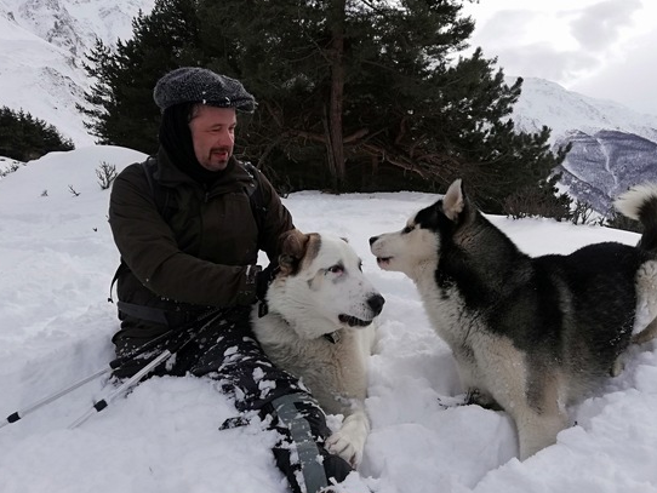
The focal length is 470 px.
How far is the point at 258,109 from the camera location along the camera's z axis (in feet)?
47.2

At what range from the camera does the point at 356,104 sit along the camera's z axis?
14834 millimetres

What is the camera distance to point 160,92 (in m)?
2.95

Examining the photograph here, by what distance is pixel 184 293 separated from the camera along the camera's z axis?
274 centimetres

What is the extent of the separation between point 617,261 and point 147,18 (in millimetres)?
21131

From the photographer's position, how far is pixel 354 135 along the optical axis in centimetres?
1485

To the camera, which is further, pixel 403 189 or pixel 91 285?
pixel 403 189

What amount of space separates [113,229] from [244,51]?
428 inches

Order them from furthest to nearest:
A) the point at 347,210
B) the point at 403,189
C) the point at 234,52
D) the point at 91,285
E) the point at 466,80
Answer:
1. the point at 403,189
2. the point at 234,52
3. the point at 466,80
4. the point at 347,210
5. the point at 91,285

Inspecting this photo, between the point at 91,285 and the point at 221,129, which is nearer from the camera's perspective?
the point at 221,129

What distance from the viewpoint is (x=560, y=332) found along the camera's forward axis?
2732 mm

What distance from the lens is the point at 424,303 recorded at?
119 inches

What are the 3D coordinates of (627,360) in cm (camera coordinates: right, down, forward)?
(194, 74, 300)

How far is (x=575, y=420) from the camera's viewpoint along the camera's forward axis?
8.34 feet

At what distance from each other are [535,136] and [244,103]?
13.9 metres

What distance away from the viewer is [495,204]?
54.0 feet

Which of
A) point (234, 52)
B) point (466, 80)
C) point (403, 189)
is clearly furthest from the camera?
point (403, 189)

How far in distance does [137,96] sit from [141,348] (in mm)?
18538

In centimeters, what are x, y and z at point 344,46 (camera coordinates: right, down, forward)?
(45, -545, 1275)

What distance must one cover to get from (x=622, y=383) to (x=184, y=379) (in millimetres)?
2578

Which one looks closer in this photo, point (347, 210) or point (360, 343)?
point (360, 343)

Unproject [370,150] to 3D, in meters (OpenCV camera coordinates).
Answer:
(1.41, -3.22, 15.71)

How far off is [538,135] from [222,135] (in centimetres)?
1409
